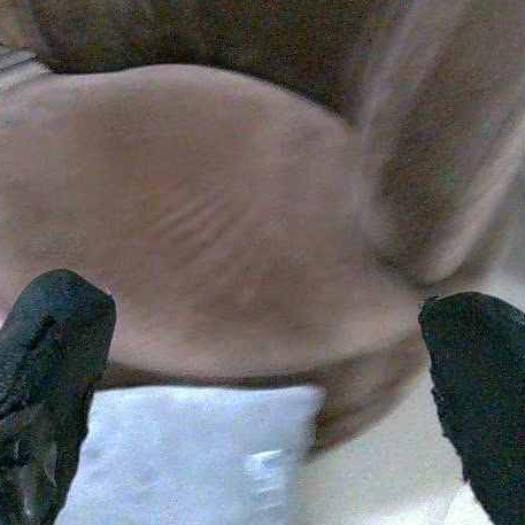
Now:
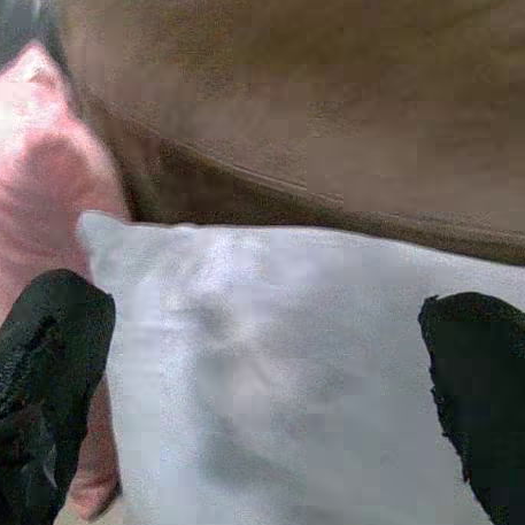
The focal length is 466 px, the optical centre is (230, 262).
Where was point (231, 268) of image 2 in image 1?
[98, 428]
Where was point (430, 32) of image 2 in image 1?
[182, 268]
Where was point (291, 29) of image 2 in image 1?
[110, 269]
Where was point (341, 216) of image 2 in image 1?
[152, 377]
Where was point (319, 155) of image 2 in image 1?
[135, 349]
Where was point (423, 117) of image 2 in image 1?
[181, 326]
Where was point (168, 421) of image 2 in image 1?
[81, 509]
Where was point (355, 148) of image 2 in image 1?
[151, 345]
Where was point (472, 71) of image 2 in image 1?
[202, 294]
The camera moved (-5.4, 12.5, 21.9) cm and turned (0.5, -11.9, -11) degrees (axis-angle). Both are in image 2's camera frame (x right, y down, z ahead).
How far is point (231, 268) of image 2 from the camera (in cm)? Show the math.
Match in image 1: (98, 428)
Lens distortion: small
Without the rotation = (98, 428) rotated by (-0.5, 11.9, 11) degrees = (169, 407)
Parallax in y = 407 - 268 = 139 px
Pixels from centre = 407 - 262 = 145 px
Depth = (focal length * move down - pixels from centre * move ahead) / parallax = (466 * 12.5 - 145 * 21.9) / 139 = (5825 - 3175.5) / 139 = 2649.5 / 139 = 19.1 cm
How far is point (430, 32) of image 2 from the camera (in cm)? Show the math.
Match in image 1: (182, 268)
Lens distortion: small
Without the rotation = (182, 268) rotated by (-0.5, 11.9, 11) degrees = (278, 272)
Parallax in y = 272 - 32 = 240 px
Pixels from centre = 272 - 262 = 10 px
Depth = (focal length * move down - pixels from centre * move ahead) / parallax = (466 * 12.5 - 10 * 21.9) / 240 = (5825 - 219) / 240 = 5606 / 240 = 23.4 cm
